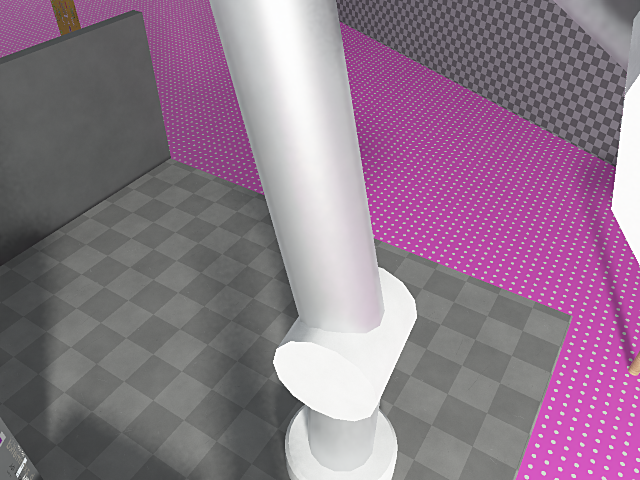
Operator: In terms of distance from the camera, by what margin does the surface at (355, 98) exceed the surface at (485, 152)? I need it in mm.
Robot: Around 396 mm
Operator: Figure out whether the surface at (326, 467) or the surface at (282, 205) is nearer the camera.
Robot: The surface at (282, 205)
Operator: I'm checking: the surface at (90, 454) further than 1000 mm from the camera? Yes or no?
Robot: No
Operator: Estimate how far from the lens the surface at (135, 145) is. I need it in mm.
Robot: Around 942 mm
Operator: Tell me the distance between the camera and the surface at (591, 8). I need it in mm.
Robot: Around 112 mm
Operator: Tell me how far it is between the surface at (282, 205) and the surface at (135, 145). I need it in mm.
Robot: Around 691 mm
